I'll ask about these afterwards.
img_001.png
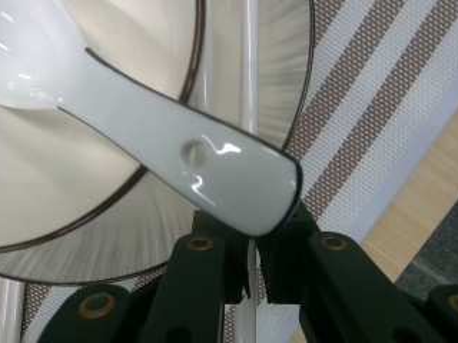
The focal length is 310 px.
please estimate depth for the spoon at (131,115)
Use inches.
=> Approximately 2.2 inches.
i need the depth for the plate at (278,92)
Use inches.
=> 4.6 inches.
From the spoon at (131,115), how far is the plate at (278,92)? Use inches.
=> The distance is about 2.9 inches.
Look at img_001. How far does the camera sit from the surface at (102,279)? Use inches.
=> Somewhere near 4.5 inches.
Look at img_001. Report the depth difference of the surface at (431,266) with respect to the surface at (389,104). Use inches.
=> The surface at (431,266) is farther by 27.9 inches.
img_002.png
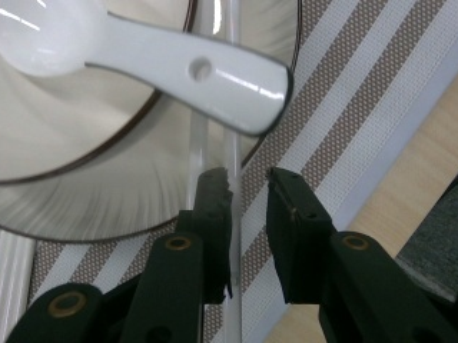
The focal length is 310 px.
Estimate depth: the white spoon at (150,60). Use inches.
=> Estimated at 3.1 inches.
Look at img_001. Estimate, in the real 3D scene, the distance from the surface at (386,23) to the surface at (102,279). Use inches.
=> approx 6.3 inches
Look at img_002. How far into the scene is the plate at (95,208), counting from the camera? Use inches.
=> Maybe 5.5 inches.
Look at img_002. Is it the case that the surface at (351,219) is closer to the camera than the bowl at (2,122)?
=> Nope
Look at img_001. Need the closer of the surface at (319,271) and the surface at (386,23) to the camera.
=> The surface at (319,271), I think.
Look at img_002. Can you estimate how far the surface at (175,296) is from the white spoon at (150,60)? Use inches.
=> 2.3 inches or so.
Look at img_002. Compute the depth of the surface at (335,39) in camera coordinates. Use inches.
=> That's 6.0 inches.
